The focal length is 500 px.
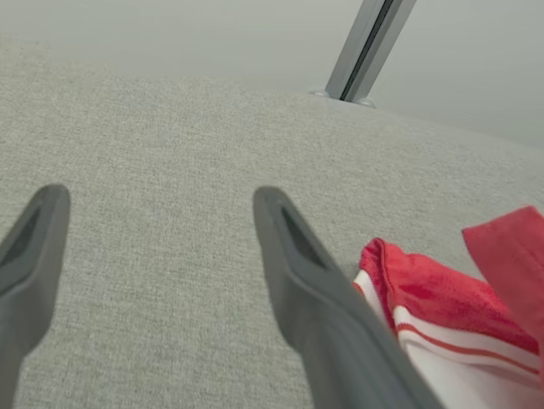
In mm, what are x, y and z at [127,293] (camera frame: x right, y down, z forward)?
(-67, 42, 225)

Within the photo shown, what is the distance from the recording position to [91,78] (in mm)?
380

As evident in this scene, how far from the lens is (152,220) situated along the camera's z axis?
26.5 centimetres

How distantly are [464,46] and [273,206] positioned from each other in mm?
767

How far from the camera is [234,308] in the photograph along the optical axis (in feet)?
0.786

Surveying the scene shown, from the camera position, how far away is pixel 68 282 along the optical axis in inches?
8.58

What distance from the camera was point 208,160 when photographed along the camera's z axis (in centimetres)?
32.5

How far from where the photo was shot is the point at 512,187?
42.0cm

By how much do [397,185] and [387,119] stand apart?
13.5 cm

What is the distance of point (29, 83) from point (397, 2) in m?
0.562

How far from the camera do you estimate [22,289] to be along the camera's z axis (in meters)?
0.075

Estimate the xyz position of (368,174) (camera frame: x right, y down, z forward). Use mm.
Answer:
(67, -22, 370)

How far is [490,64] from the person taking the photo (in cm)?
79.4

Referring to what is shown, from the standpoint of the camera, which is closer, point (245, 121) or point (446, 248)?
point (446, 248)

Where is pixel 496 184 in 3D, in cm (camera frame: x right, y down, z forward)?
(17.1, -1.7, 41.8)

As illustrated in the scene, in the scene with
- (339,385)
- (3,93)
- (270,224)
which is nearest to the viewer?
(339,385)

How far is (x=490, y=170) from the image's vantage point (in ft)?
1.442

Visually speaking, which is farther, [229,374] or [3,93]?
[3,93]

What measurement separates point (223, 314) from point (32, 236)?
0.520ft

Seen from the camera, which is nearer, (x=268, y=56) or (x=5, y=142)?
(x=5, y=142)

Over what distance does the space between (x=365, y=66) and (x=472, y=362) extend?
0.617 m

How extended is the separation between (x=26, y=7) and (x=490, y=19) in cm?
67.3

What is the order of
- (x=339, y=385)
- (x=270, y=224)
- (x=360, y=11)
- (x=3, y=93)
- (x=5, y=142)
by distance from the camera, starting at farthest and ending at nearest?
(x=360, y=11) > (x=3, y=93) > (x=5, y=142) > (x=270, y=224) > (x=339, y=385)
